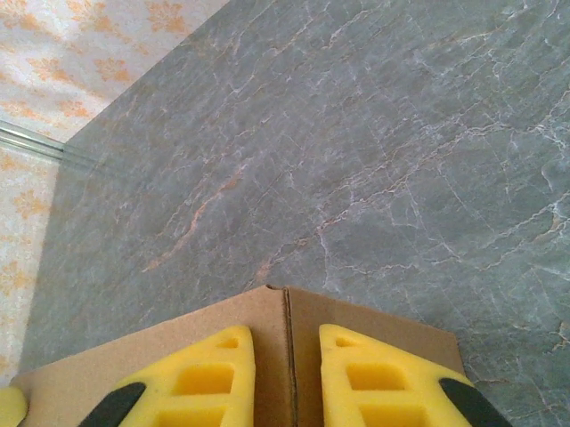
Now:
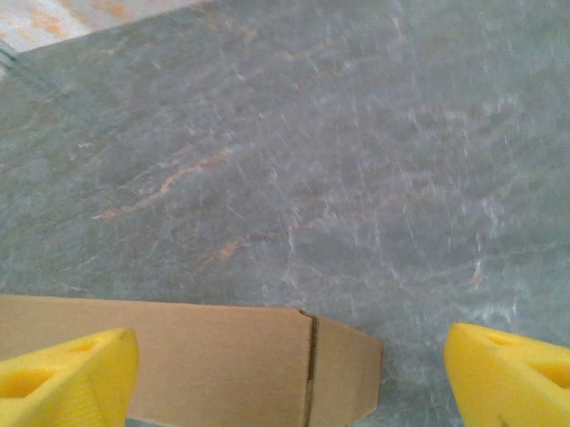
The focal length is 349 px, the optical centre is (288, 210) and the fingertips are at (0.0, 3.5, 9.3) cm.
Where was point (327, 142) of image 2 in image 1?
[334, 123]
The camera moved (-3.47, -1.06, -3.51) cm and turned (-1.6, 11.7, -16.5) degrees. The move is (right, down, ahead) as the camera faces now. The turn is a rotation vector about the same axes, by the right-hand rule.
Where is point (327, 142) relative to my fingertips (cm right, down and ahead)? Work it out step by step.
Match in image 1: (334, 123)
Lens distortion: small
With the camera's turn undone = (334, 123) rotated by (1.6, -11.7, 16.5) degrees = (288, 120)
Disparity in x = 288 - 327 = -39 px
Pixels from centre = 288 - 288 = 0 px
Depth = (focal length * move right - pixels from centre * move ahead) / disparity = (349 * (-3.47) - 0 * (-3.51)) / (-39) = (-1211.03 - 0) / (-39) = -1211.03 / (-39) = 31.1 cm
Right of the camera = (x - centre x) * depth / focal length = (327 - 288) * 31.1 / 349 = 3.5 cm
Down from the camera = (y - centre y) * depth / focal length = (142 - 210) * 31.1 / 349 = -6.1 cm
From the fingertips = (right, down, depth) - fingertips = (3.5, -6.1, 31.1) - (0.0, 3.5, 9.3) = (3.5, -9.6, 21.8) cm
Between the fingers? no
